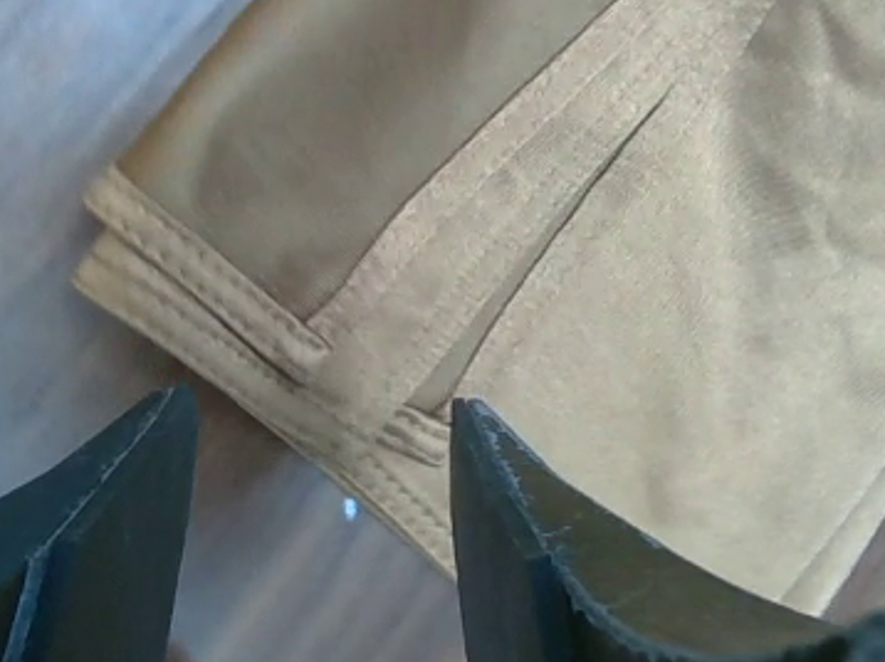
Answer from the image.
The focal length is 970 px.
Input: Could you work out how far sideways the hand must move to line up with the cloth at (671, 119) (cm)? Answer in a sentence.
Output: The left-right offset of the cloth at (671, 119) with respect to the end effector is 7.1 cm to the right.
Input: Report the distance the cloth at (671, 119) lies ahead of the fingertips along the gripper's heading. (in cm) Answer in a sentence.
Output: The approach-axis offset between the TCP and the cloth at (671, 119) is 7.3 cm.
